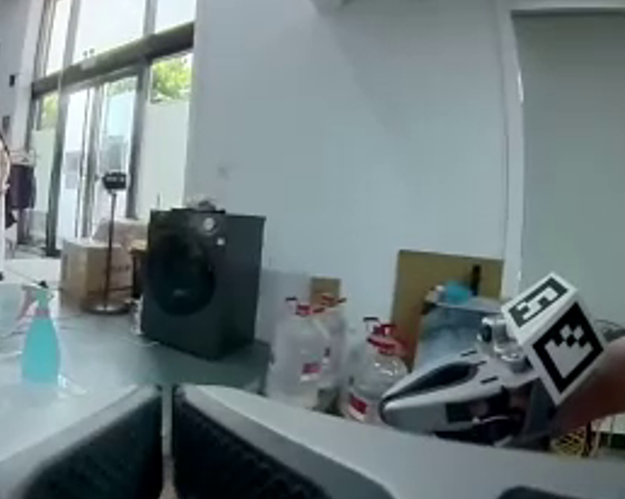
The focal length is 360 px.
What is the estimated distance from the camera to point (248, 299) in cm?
241.3

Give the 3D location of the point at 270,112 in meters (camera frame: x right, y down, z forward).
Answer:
(-0.288, -1.063, 2.781)

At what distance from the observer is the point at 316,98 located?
2661 millimetres

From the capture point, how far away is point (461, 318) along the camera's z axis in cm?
188.7

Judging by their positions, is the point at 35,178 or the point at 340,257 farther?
the point at 35,178

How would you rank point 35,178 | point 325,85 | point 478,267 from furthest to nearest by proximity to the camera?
point 35,178, point 325,85, point 478,267

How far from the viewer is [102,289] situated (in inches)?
112.03

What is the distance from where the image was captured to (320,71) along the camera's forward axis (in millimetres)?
2633

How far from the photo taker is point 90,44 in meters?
3.914

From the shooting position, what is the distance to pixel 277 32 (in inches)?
106.93

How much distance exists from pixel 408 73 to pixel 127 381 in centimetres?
256.0

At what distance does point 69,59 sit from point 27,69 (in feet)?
3.310

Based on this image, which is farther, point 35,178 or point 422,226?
point 35,178

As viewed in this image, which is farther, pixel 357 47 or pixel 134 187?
pixel 134 187

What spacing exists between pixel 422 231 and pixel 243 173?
138.7cm

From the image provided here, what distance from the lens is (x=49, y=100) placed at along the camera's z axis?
4.269 m

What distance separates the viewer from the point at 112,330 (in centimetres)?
227.6

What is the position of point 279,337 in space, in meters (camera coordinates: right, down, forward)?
(-0.158, 0.467, 1.972)

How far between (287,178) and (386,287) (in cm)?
103.9

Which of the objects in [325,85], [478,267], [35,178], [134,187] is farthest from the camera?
[35,178]

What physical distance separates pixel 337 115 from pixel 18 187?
4351mm

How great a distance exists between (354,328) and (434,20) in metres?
2.146

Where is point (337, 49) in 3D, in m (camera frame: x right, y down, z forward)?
(0.261, -1.443, 2.584)
